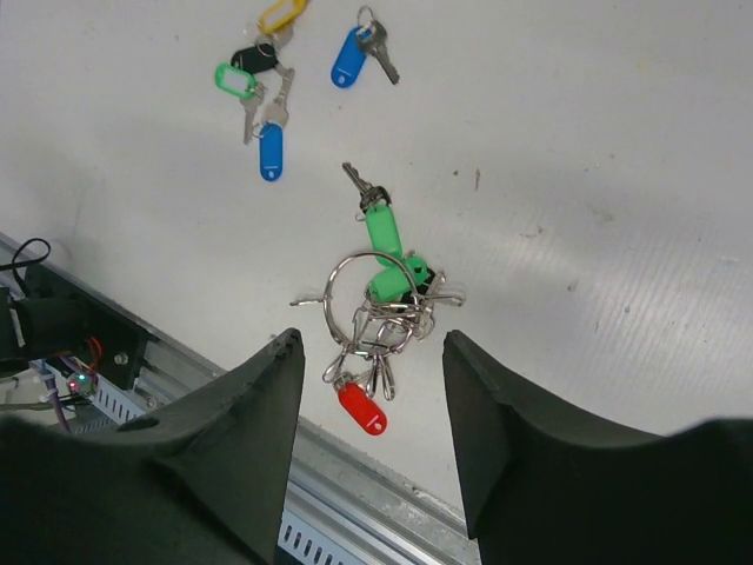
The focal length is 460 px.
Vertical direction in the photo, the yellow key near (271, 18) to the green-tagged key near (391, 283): down.
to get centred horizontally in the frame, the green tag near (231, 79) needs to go right.
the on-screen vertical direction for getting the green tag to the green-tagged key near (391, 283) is down
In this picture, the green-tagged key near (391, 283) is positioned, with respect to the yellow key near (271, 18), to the right.
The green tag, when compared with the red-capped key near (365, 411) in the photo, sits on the left.
